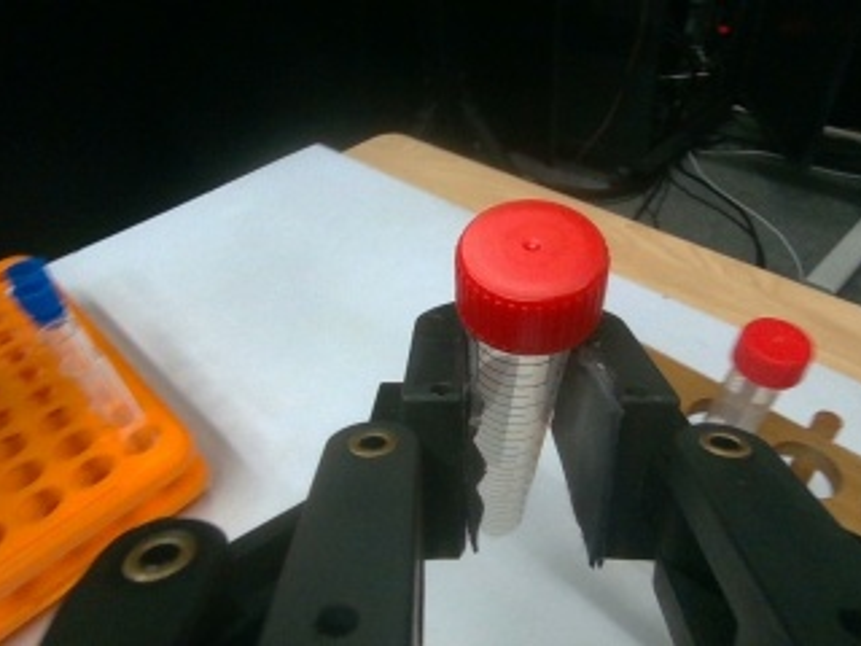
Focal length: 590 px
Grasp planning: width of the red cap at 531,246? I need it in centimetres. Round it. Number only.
2
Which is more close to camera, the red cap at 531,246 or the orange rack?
red cap
